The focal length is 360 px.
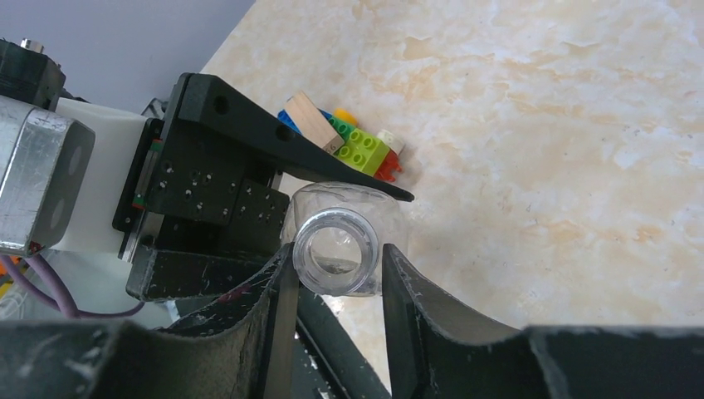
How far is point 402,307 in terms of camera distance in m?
0.09

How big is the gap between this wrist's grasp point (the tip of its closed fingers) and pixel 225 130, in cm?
7.0

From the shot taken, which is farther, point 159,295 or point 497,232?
point 497,232

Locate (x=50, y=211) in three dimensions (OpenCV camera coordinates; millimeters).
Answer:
(-94, 3, 111)

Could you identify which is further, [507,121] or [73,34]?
[73,34]

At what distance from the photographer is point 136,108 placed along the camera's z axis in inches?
24.11

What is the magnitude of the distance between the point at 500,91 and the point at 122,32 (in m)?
0.55

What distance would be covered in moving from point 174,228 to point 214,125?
0.163ft

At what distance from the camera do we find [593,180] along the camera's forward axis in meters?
0.26

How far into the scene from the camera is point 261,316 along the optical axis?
8.0cm

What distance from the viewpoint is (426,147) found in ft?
1.08

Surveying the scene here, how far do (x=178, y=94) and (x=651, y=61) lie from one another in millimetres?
318

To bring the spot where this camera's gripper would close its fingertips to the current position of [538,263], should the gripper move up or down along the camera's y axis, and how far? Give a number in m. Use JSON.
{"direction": "down", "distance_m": 0.024}

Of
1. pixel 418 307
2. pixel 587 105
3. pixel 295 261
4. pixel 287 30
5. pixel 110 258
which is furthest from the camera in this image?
pixel 110 258

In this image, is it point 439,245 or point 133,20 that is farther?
point 133,20

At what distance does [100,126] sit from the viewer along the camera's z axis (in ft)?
0.45

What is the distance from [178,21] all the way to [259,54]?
0.580 ft

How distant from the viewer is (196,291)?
6.13 inches

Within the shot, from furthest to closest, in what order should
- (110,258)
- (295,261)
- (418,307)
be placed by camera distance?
(110,258) → (295,261) → (418,307)

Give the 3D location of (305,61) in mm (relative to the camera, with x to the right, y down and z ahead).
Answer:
(-59, -178, 454)

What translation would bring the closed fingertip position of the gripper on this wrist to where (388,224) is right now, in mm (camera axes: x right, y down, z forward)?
(20, -10, 10)

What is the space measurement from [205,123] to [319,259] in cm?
7.0

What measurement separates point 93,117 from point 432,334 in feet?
0.47

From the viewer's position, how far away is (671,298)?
0.21 meters

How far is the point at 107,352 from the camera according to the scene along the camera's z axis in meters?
0.03

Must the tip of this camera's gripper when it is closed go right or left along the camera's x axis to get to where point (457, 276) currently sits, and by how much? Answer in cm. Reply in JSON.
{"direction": "right", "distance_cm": 8.7}

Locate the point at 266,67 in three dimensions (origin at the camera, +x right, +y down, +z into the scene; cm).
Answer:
(-11.7, -18.4, 49.1)
